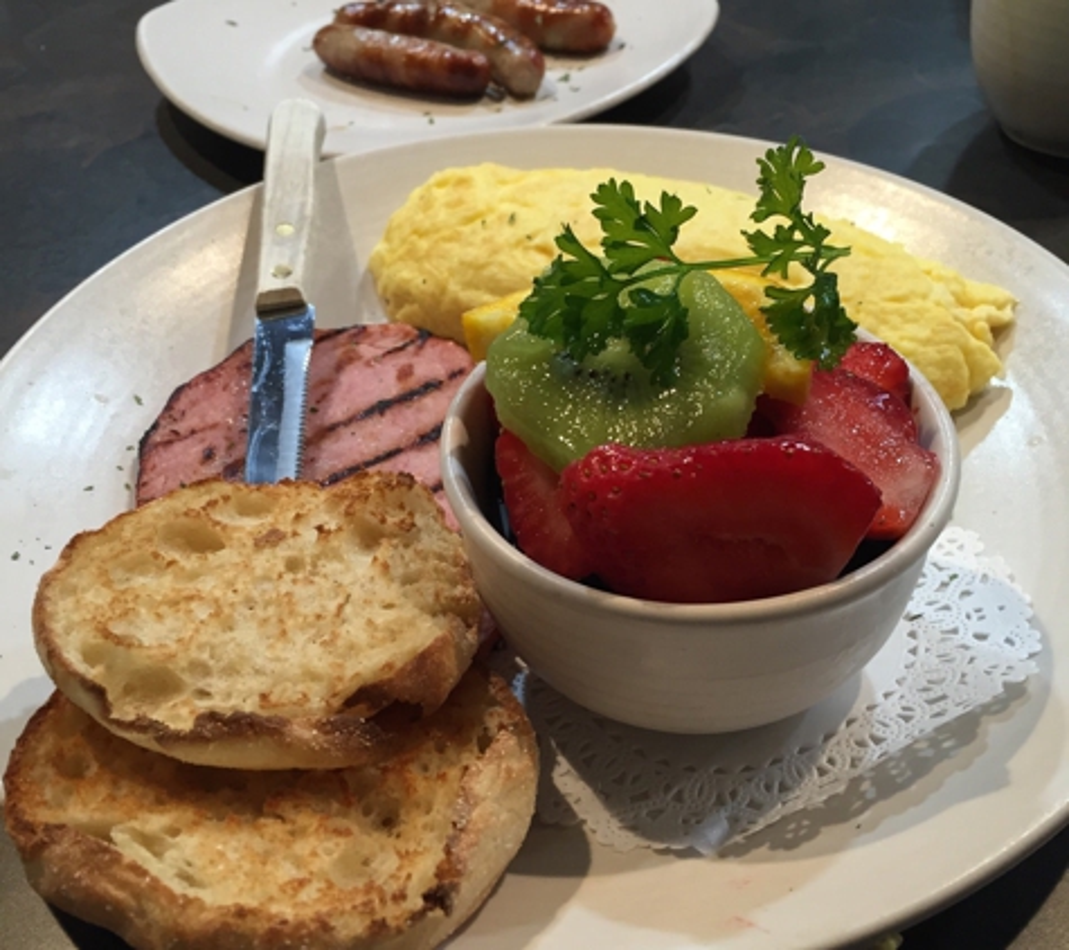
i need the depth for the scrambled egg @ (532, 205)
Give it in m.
0.483 m.
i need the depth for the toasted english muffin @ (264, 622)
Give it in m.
0.337 m.
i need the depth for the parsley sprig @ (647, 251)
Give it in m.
0.322 m.
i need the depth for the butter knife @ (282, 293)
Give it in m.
0.440 m.
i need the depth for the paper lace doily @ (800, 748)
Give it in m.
0.341 m.
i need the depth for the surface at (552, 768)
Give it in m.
0.341 m.
